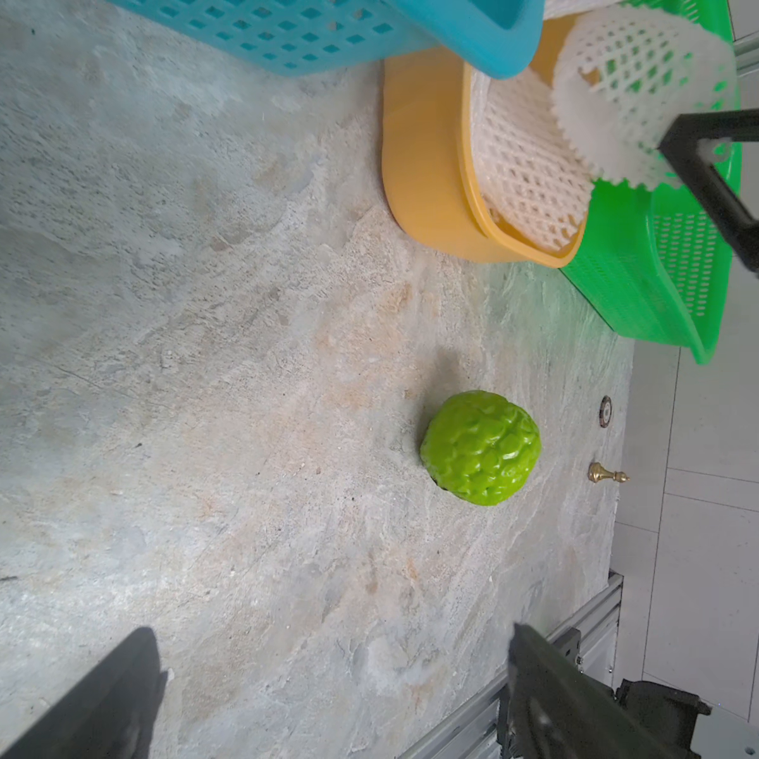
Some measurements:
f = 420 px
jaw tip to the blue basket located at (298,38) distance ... 18.9 cm.
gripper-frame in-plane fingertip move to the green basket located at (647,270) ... 23.8 cm to the right; 2.4 cm up.
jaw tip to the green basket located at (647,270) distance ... 35.9 cm.
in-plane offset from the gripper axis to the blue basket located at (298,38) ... 1.5 cm to the left; 12.9 cm up.
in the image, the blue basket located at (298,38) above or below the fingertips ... Above.
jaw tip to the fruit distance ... 18.7 cm.
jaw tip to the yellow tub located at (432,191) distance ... 20.3 cm.
